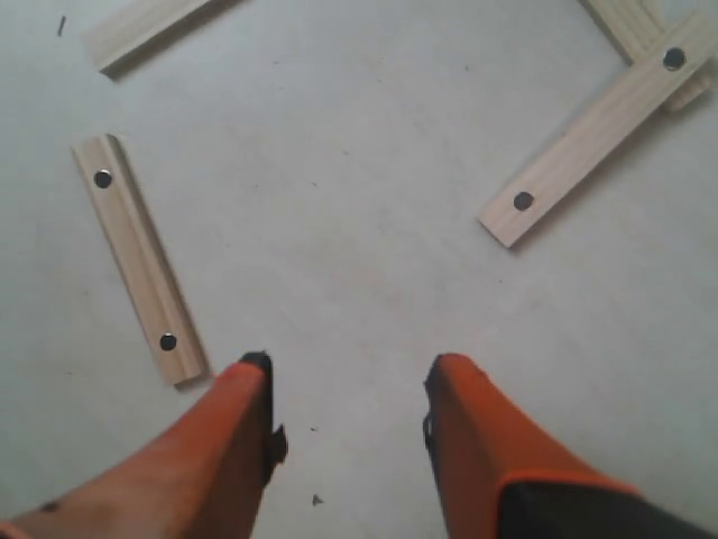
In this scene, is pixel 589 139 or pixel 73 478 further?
pixel 73 478

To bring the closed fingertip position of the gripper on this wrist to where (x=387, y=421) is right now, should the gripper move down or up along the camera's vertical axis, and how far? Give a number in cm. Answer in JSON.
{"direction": "down", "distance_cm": 4.4}

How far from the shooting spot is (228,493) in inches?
3.23

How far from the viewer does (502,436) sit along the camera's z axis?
0.08m

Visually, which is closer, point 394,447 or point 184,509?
point 184,509

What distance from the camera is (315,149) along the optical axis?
23.6cm

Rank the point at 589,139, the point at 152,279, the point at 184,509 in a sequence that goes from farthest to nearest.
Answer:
1. the point at 152,279
2. the point at 589,139
3. the point at 184,509

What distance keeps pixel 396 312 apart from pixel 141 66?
15.2 cm

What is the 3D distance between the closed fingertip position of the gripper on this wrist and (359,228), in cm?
12.3

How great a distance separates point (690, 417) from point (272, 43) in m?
0.23

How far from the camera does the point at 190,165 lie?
0.24 meters

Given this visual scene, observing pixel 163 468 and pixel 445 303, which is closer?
pixel 163 468

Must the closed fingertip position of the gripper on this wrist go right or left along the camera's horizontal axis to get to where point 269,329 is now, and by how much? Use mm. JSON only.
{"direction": "left", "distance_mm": 38}

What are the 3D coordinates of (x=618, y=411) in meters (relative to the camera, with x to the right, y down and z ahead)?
(0.108, 0.068, 0.232)

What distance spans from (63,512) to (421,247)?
0.18 meters

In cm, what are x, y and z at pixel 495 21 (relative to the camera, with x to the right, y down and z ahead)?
(5.6, -9.1, 22.6)

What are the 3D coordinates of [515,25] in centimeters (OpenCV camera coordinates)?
(6.4, -9.0, 22.5)

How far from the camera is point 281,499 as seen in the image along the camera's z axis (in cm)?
24.7

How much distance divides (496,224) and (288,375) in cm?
11.0

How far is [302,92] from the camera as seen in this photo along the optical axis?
9.24 inches

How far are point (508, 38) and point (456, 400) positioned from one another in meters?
0.18

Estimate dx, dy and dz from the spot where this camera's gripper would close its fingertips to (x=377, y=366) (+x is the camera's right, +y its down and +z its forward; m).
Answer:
(0.009, 0.020, 0.119)

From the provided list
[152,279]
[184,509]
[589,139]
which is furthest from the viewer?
[152,279]

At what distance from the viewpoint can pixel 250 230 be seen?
0.24 meters

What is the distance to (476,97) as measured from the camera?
22.8 centimetres

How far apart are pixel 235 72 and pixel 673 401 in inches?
8.99

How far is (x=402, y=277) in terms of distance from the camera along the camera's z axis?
23.6cm
